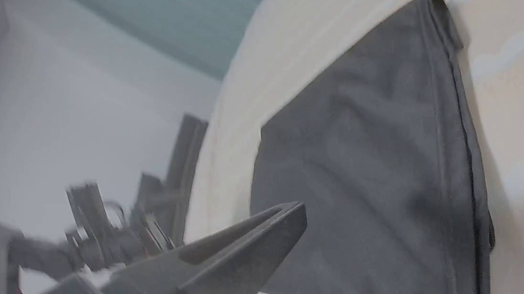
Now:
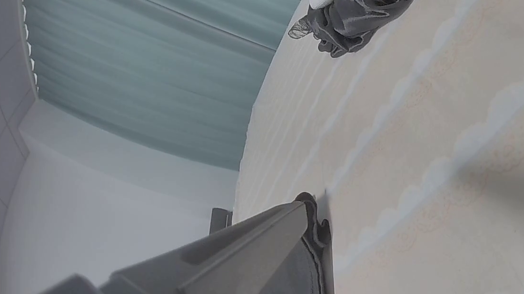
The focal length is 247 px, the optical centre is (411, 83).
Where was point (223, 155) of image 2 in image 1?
[209, 61]
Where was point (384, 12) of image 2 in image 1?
out of view
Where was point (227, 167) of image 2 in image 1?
[210, 74]
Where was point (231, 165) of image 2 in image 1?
[215, 72]
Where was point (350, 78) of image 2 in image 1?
out of view
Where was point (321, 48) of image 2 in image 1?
out of view
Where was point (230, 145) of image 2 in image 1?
[219, 50]
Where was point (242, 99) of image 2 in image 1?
[246, 3]
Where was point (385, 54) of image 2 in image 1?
out of view
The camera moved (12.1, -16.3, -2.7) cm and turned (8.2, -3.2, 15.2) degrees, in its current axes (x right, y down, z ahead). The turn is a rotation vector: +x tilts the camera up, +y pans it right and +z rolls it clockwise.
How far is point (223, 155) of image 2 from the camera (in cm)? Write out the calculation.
Match in image 1: (209, 61)
Lens distortion: too large to triangulate
Estimated depth ≈ 208.4 cm
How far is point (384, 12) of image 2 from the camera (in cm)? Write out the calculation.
Match in image 1: out of view, so can't triangulate
Estimated depth ≈ 23.1 cm
